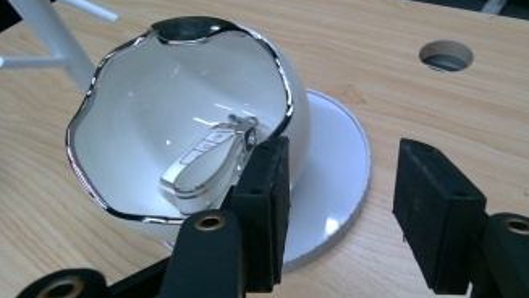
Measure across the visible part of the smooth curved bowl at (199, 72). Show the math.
Actual span: about 13.0 cm
Edges: (70, 158), (297, 78)
Span in the image = sqrt((297 - 70)^2 + (158 - 78)^2) = 241 px
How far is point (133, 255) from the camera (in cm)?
24.3
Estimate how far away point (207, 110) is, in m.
0.254
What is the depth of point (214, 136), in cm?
24.6
